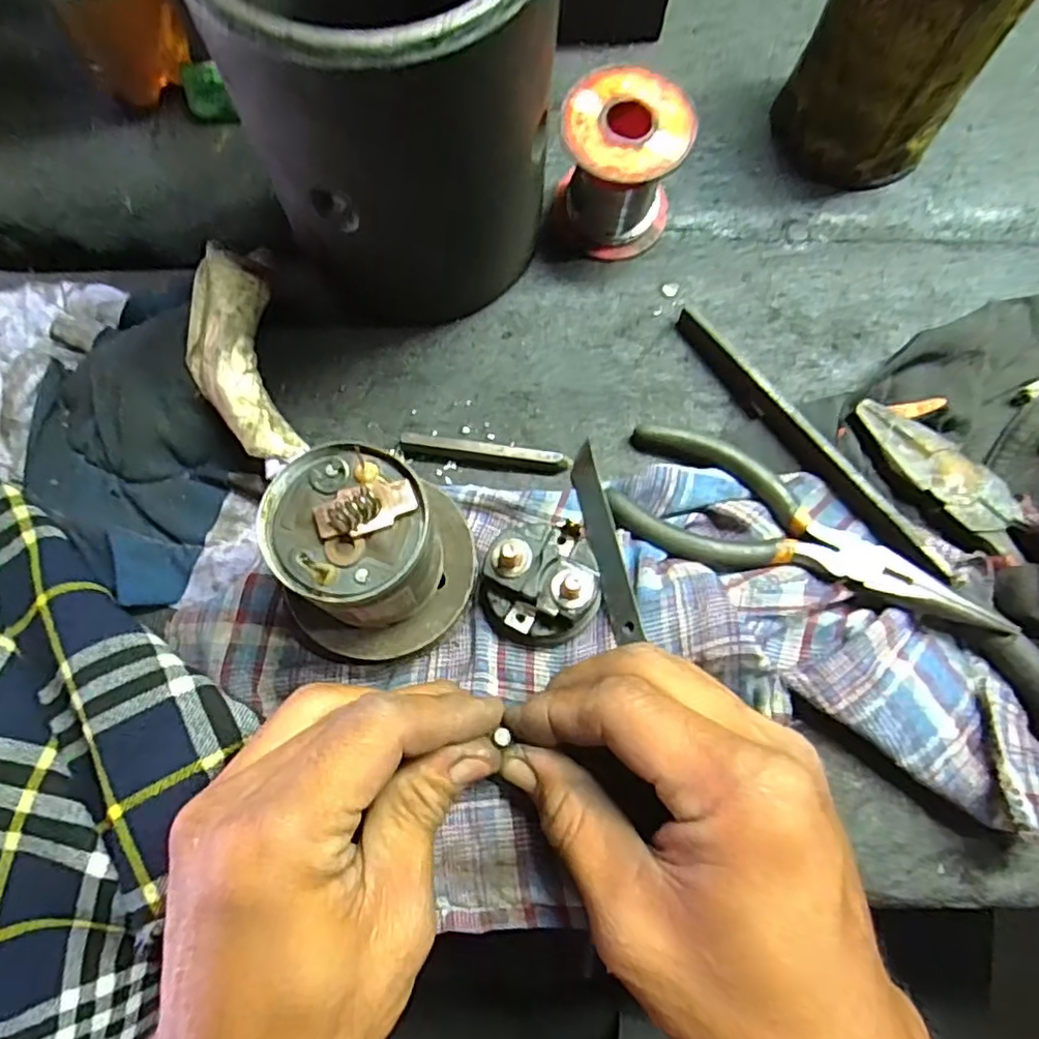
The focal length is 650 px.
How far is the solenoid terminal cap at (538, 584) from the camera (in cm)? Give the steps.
Edges: (538, 522), (538, 648)
Actual size: about 4.8 cm
Apparent size = 648 - 522 = 126 px
Distance = focal length * actual size / apparent size = 650 * 4.8 / 126 = 24.8 cm
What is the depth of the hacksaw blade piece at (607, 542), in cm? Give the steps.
Edges: (580, 447), (629, 643)
Actual size: about 8.1 cm
Apparent size = sqrt((629 - 580)^2 + (643 - 447)^2) = 202 px
Distance = focal length * actual size / apparent size = 650 * 8.1 / 202 = 26.1 cm
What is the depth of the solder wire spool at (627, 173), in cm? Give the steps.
Edges: (625, 66), (625, 259)
Actual size: about 8.4 cm
Apparent size = 259 - 66 = 193 px
Distance = focal length * actual size / apparent size = 650 * 8.4 / 193 = 28.3 cm
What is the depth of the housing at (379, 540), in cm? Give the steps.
Edges: (366, 445), (367, 663)
Actual size: about 7.6 cm
Apparent size = sqrt((367 - 366)^2 + (663 - 445)^2) = 218 px
Distance = focal length * actual size / apparent size = 650 * 7.6 / 218 = 22.7 cm
